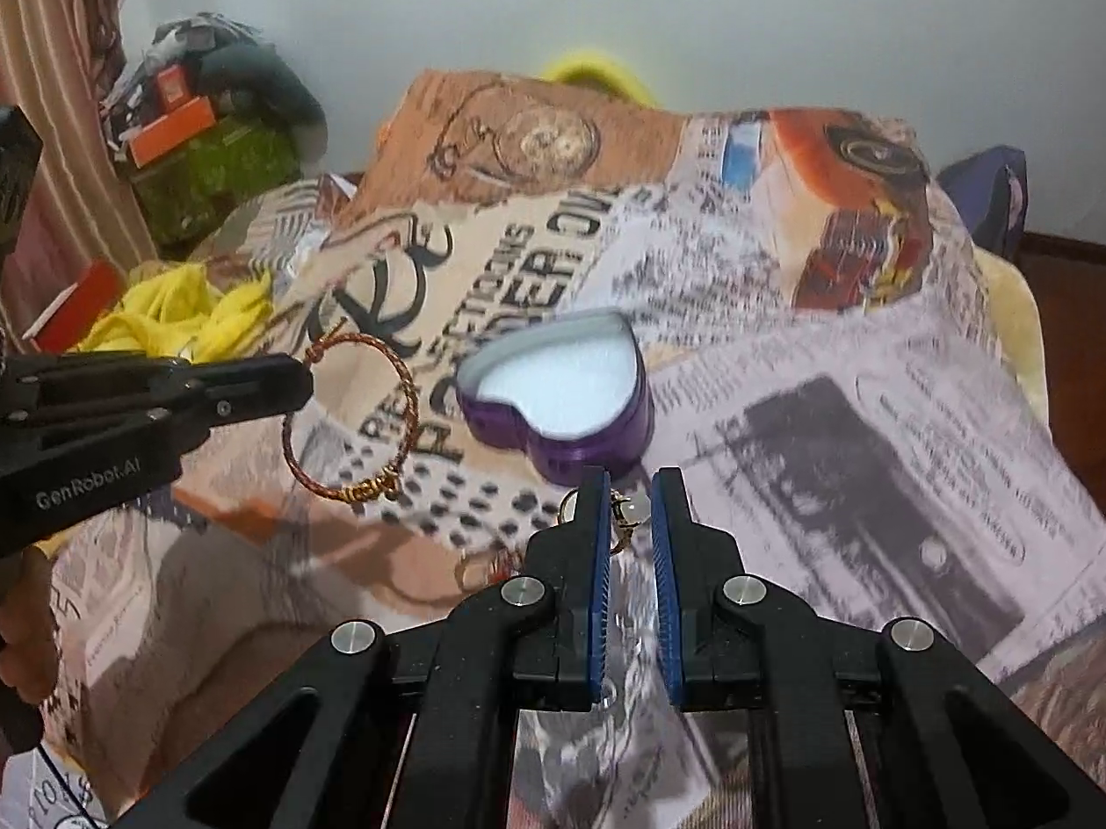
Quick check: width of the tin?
96 mm, roughly.
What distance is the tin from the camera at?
235 mm, roughly.
